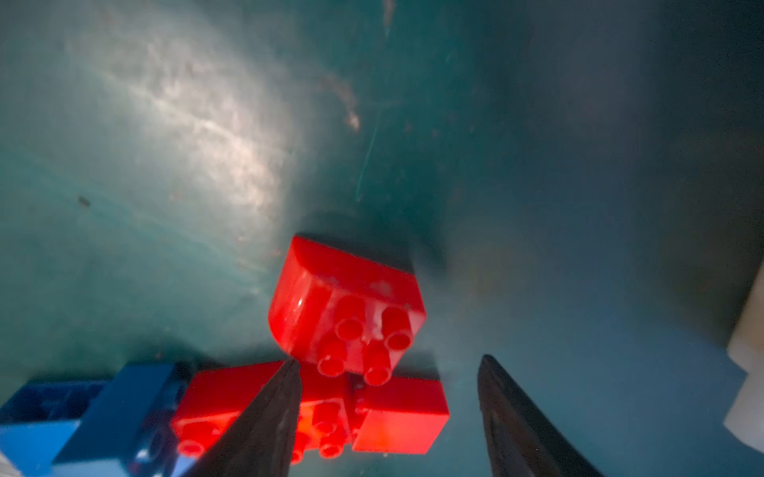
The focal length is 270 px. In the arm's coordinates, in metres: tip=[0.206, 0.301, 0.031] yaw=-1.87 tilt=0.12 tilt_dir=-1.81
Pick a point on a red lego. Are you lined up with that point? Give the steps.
Red lego: at (346, 315)
Where the gripper would land: (381, 381)
Gap right in the picture ≈ -0.011 m
Gap up in the picture ≈ 0.029 m
Picture right, in the arm's axes = (cos(yaw), sin(yaw)) = (cos(-1.87), sin(-1.87)) = (-0.295, -0.956)
Picture up, in the arm's axes = (-sin(yaw), cos(yaw)) = (0.956, -0.295)
Move = gap right * picture right + gap up * picture up = -0.011 * (-0.295, -0.956) + 0.029 * (0.956, -0.295) = (0.031, 0.002) m
New position = tip + move = (0.206, 0.301) + (0.031, 0.002) = (0.237, 0.303) m
Distance to move = sqrt(0.031^2 + 0.002^2) = 0.031 m
Lined up (within 0.02 m)? 0.031 >= 0.02, so no
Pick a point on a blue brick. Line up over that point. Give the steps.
Blue brick: at (123, 443)
Where the gripper would land: (381, 381)
Gap right in the picture ≈ -0.084 m
Gap up in the picture ≈ -0.008 m
Picture right, in the arm's axes = (cos(yaw), sin(yaw)) = (cos(-1.87), sin(-1.87)) = (-0.295, -0.956)
Picture up, in the arm's axes = (-sin(yaw), cos(yaw)) = (0.956, -0.295)
Move = gap right * picture right + gap up * picture up = -0.084 * (-0.295, -0.956) + (-0.008) * (0.956, -0.295) = (0.017, 0.083) m
New position = tip + move = (0.206, 0.301) + (0.017, 0.083) = (0.223, 0.384) m
Distance to move = sqrt(0.017^2 + 0.083^2) = 0.085 m
Lined up before the move (within 0.02 m)? 0.085 >= 0.02, so no
